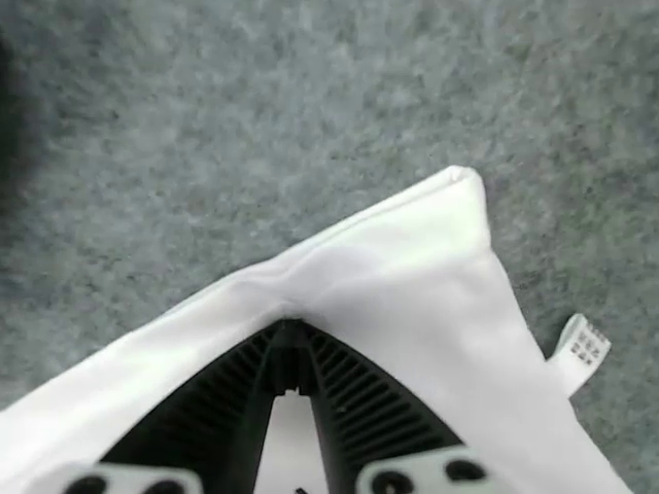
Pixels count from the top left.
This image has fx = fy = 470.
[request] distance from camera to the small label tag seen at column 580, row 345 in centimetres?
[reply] About 12 cm.
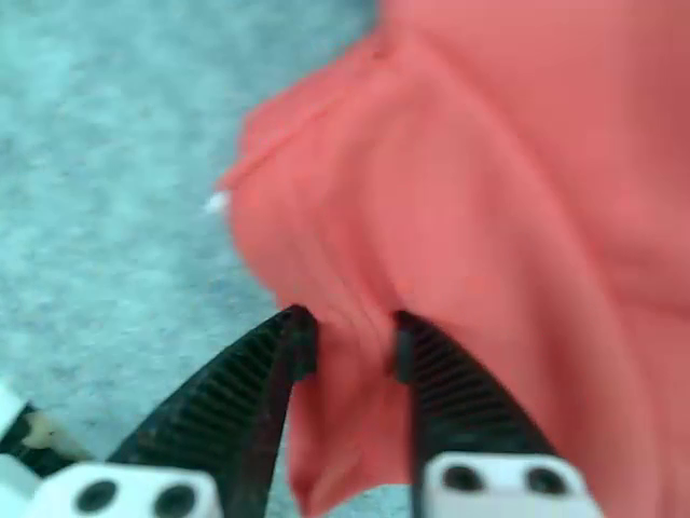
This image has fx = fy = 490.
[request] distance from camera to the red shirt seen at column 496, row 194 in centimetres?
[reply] About 10 cm.
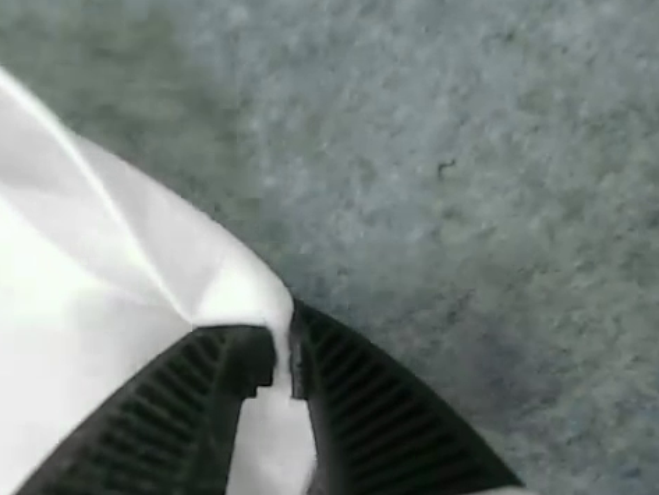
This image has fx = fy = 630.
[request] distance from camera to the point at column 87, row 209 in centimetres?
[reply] About 11 cm.
